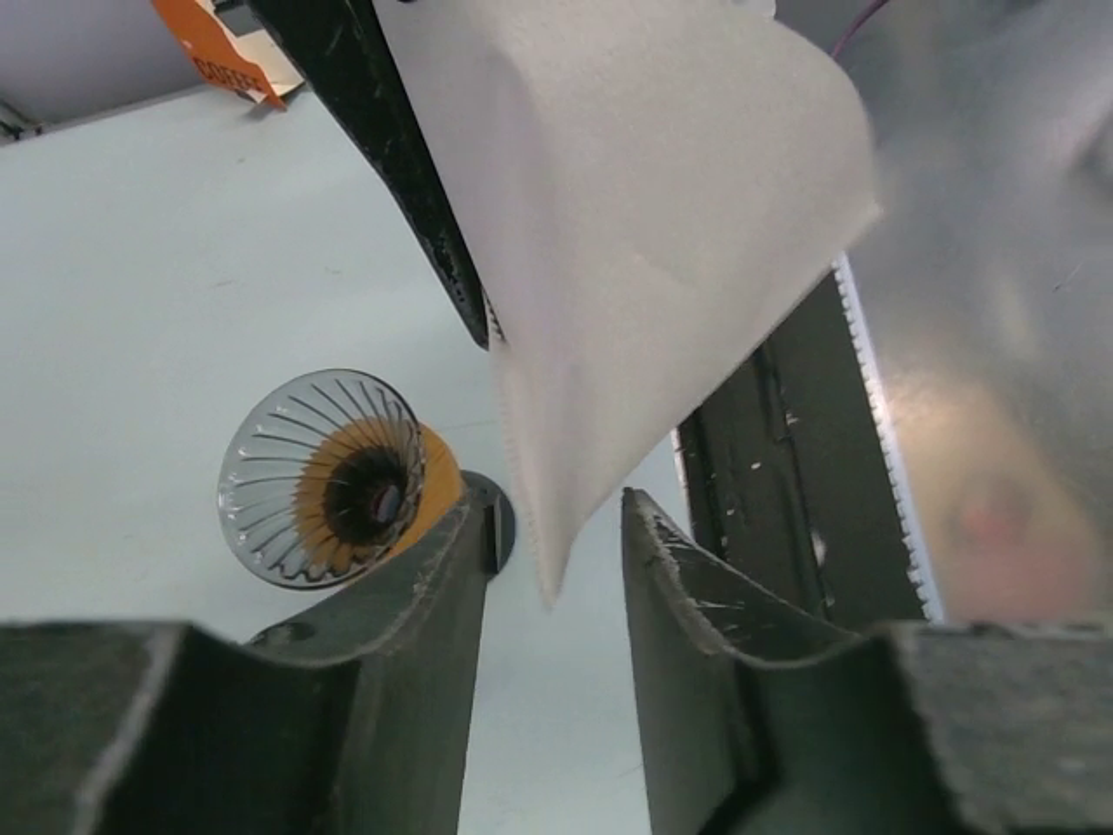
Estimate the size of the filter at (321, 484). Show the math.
True span ≈ 10.9 cm
Edges: (321, 371), (321, 587)
Span in the image = 587 − 371 = 216 px
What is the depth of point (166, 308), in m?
0.648
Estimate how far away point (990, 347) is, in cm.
47.9
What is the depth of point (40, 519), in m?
0.601
